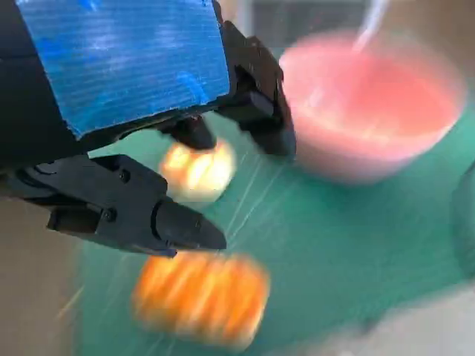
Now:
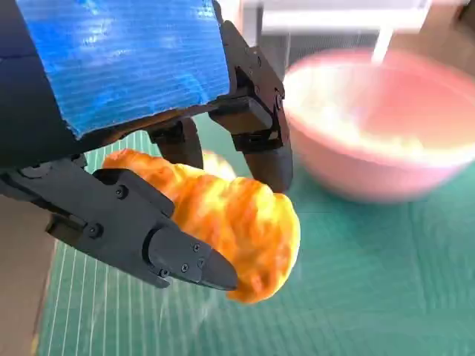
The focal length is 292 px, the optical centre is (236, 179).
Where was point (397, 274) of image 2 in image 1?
[367, 238]
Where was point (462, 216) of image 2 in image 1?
[425, 188]
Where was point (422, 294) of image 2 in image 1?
[386, 254]
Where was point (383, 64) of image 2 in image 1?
[363, 51]
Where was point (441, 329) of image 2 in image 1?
[398, 280]
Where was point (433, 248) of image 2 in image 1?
[398, 217]
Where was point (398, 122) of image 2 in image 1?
[376, 105]
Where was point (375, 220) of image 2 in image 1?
[352, 194]
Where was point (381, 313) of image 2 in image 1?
[352, 270]
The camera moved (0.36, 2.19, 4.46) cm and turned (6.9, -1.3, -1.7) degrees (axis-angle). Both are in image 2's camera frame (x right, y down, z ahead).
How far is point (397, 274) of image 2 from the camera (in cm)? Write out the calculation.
Same point in image 1: (367, 238)
Lens distortion: small
Corrected for the turn = (367, 238) rotated by (-6.9, 1.3, 1.7) degrees = (377, 281)
Shift in x = 377 - 397 = -20 px
Pixels from centre = 377 - 236 = 141 px
Depth = (focal length × move right - pixels from centre × move ahead) / shift = (292 × 0.36 - 141 × 4.46) / (-20) = (105.12 - 628.86) / (-20) = -523.74 / (-20) = 26.2 cm
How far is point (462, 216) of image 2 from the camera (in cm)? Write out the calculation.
Same point in image 1: (425, 188)
Lens distortion: small
Corrected for the turn = (425, 188) rotated by (-6.9, 1.3, 1.7) degrees = (436, 230)
Shift in x = 436 - 462 = -26 px
Pixels from centre = 436 - 236 = 200 px
Depth = (focal length × move right - pixels from centre × move ahead) / shift = (292 × 0.36 - 200 × 4.46) / (-26) = (105.12 - 892) / (-26) = -786.88 / (-26) = 30.3 cm
